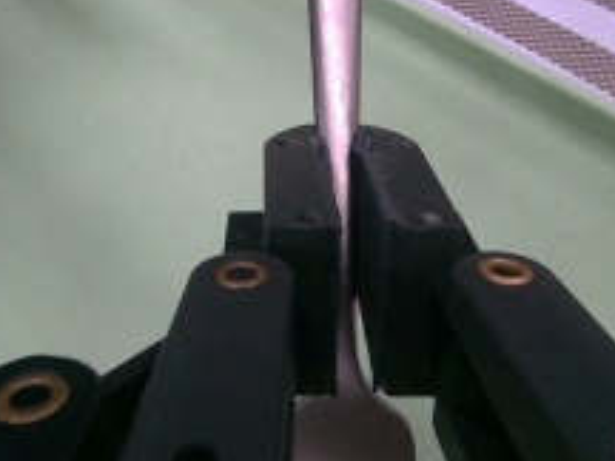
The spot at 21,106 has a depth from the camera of 21.6 centimeters.
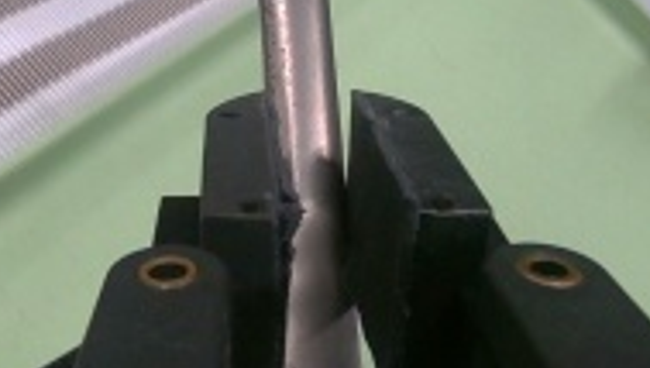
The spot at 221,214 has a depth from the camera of 7.7 centimeters.
